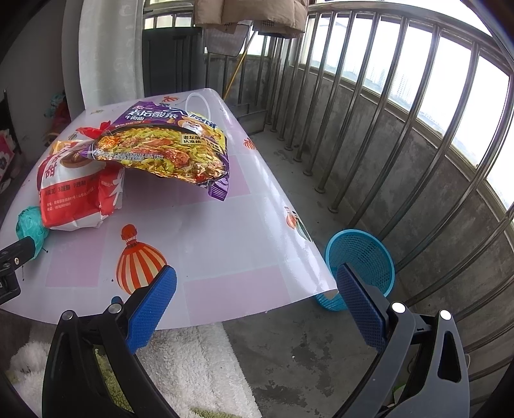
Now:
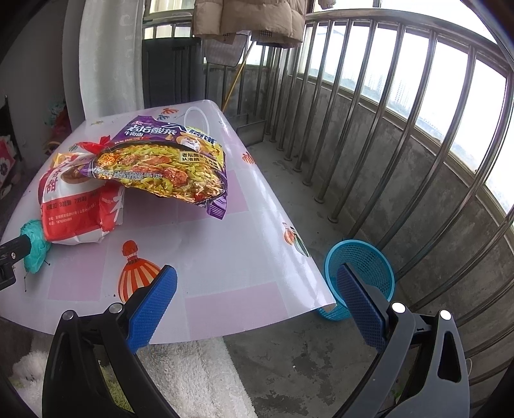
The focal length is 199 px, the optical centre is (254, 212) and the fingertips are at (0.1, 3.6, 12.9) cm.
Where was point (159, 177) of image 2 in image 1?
[160, 158]
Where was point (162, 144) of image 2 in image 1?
[163, 127]
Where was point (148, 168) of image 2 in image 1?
[149, 150]
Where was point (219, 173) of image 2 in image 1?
[220, 156]
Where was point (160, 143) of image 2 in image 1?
[161, 126]
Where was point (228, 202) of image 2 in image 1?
[230, 184]
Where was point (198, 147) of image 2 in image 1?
[200, 130]
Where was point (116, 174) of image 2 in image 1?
[117, 156]
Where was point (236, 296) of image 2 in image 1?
[238, 279]
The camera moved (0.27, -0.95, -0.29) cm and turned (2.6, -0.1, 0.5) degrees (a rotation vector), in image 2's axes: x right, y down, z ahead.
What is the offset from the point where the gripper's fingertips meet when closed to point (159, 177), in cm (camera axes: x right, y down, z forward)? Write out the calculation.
Match in image 1: (160, 158)
Lens distortion: too large to triangulate
Depth ≈ 18.2 cm
Right of the camera ≈ -9.6 cm
Down from the camera ≈ -3.5 cm
Offset = (right, down, depth) - fingertips = (-9.6, -3.5, 18.2) - (0.1, 3.6, 12.9) = (-9.7, -7.1, 5.3) cm
Between the fingers? no
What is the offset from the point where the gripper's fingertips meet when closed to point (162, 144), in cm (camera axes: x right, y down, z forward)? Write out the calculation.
Match in image 1: (163, 127)
Lens distortion: too large to triangulate
Depth ≈ 22.0 cm
Right of the camera ≈ -11.6 cm
Down from the camera ≈ -8.5 cm
Offset = (right, down, depth) - fingertips = (-11.6, -8.5, 22.0) - (0.1, 3.6, 12.9) = (-11.7, -12.1, 9.1) cm
Between the fingers? no
